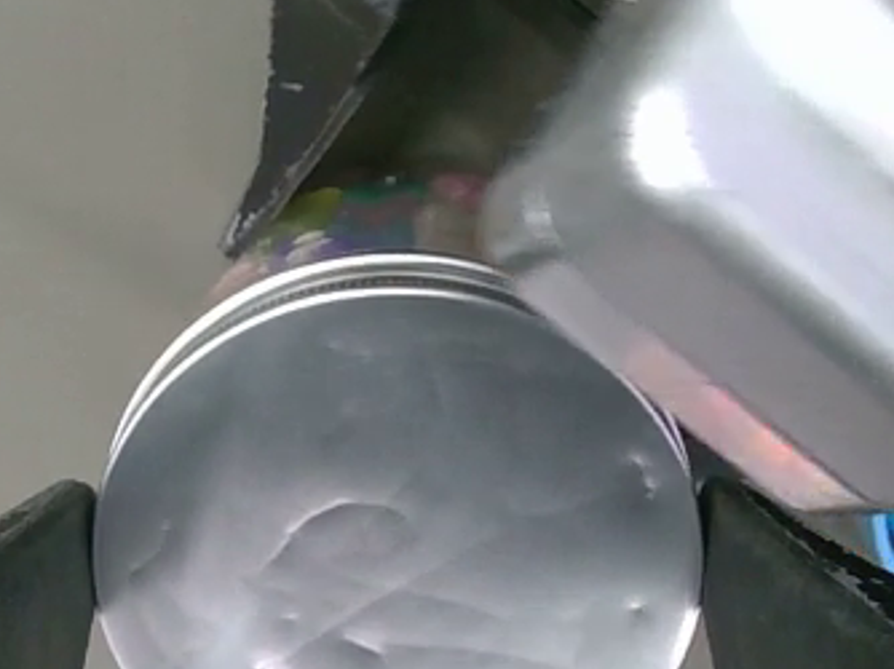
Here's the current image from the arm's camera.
Do you know how far the fingertips are from the metal lid at x=402, y=539? 9 millimetres
